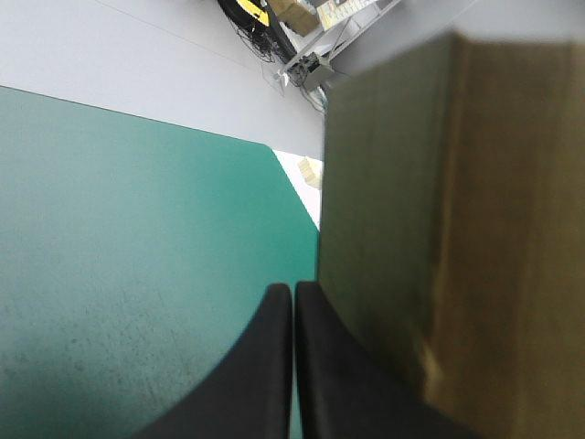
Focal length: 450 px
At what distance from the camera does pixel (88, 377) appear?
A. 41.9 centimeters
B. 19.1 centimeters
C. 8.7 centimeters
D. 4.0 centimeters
A
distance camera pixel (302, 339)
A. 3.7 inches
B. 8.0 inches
A
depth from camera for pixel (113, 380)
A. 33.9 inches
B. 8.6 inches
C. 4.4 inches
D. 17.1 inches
D
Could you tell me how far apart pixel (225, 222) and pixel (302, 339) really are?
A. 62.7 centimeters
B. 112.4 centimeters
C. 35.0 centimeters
A
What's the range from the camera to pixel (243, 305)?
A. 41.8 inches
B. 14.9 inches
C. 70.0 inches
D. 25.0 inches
D
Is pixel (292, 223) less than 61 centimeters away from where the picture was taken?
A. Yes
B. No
B
